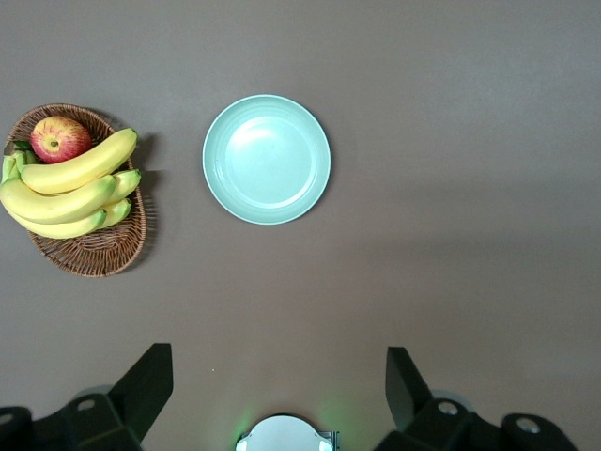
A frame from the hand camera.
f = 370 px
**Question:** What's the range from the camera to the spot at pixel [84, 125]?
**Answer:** 22.3 inches

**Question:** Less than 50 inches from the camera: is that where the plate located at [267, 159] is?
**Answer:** yes

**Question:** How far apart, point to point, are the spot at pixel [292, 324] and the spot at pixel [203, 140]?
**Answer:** 13.8 inches

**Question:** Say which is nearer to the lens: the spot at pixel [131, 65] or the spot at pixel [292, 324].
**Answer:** the spot at pixel [131, 65]

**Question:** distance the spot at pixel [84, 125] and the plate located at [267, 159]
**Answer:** 11.5 inches

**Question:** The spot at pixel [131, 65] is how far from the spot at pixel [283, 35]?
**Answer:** 9.4 inches

